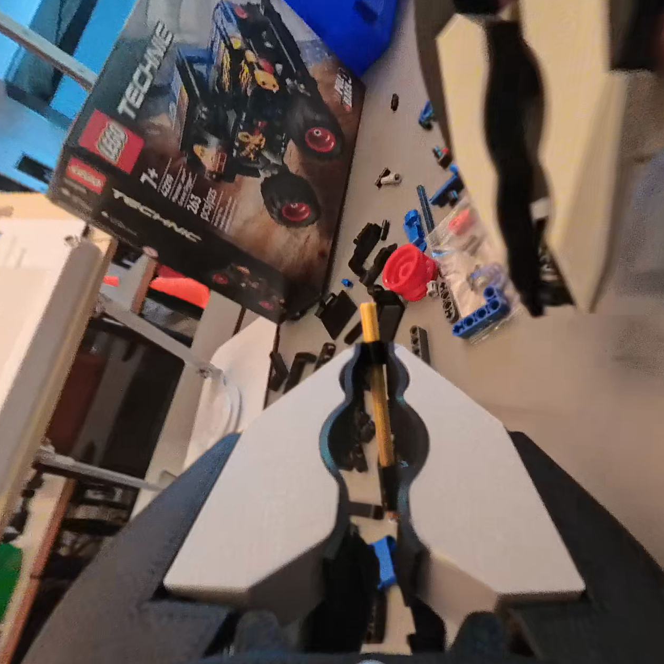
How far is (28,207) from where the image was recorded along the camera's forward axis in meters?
0.439

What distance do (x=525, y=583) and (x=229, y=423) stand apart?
390mm

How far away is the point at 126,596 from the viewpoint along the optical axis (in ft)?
0.200

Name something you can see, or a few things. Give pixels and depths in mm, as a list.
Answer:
- yellow axle (376, 381): 135 mm

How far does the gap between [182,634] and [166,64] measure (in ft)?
1.248

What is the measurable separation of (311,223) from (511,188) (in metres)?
0.255

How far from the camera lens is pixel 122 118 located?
0.317 metres

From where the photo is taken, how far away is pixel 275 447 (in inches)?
3.52

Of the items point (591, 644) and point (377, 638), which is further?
point (377, 638)

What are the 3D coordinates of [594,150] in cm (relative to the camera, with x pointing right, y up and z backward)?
(7.0, 4.7, -11.4)

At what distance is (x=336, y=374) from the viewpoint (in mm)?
116

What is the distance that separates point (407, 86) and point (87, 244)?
309 millimetres

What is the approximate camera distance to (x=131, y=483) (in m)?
0.388

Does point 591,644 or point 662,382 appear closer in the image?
point 591,644

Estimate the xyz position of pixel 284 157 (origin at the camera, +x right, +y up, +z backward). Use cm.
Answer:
(-3.5, 14.1, -39.2)

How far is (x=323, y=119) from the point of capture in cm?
43.5

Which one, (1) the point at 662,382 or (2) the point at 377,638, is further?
(2) the point at 377,638

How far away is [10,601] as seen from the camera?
4.942ft
